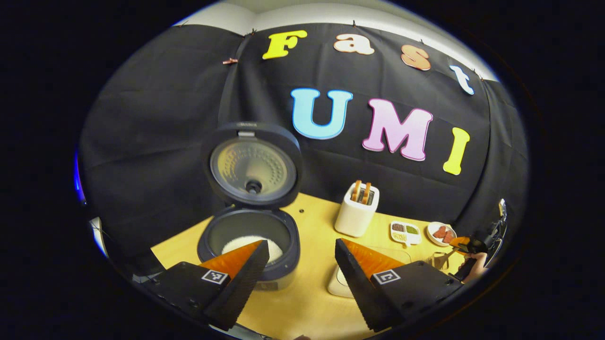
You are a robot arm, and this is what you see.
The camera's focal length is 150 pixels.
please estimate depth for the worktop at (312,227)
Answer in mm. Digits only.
553
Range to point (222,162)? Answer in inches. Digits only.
12.0
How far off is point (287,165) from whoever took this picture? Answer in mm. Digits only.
318
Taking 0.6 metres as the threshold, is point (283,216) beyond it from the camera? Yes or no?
no
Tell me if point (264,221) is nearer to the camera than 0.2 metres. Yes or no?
no
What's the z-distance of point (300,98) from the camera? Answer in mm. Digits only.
737
